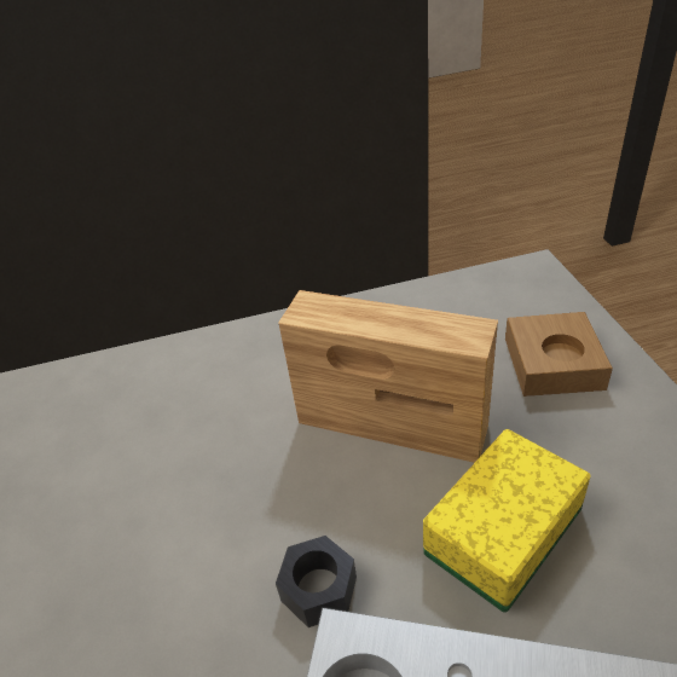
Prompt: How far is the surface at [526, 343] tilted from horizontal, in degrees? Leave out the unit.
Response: 0

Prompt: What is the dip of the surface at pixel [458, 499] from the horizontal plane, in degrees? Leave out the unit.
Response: 0

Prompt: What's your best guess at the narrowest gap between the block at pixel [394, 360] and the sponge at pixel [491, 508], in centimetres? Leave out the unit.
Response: 1

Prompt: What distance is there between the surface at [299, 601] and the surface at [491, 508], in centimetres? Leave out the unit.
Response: 11

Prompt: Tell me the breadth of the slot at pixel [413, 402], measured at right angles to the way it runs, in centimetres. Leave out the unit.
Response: 1

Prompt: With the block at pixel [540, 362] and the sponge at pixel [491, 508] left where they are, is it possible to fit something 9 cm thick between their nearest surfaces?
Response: Nope.

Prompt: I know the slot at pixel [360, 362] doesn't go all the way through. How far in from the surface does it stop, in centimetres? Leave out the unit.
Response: 1

